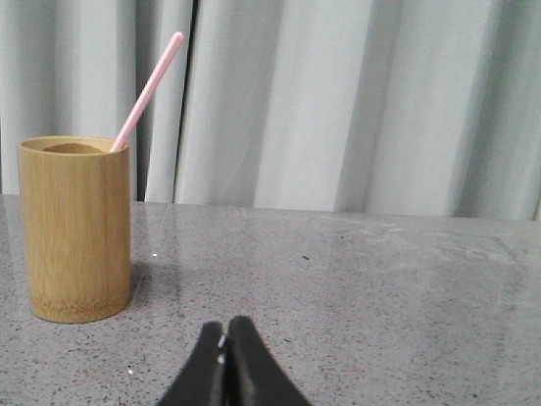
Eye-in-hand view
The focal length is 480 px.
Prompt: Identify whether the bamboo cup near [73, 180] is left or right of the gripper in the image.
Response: left

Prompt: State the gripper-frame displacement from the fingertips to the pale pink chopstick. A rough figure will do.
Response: left 4 cm, up 7 cm, forward 28 cm

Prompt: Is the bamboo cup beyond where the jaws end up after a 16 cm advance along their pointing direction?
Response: yes

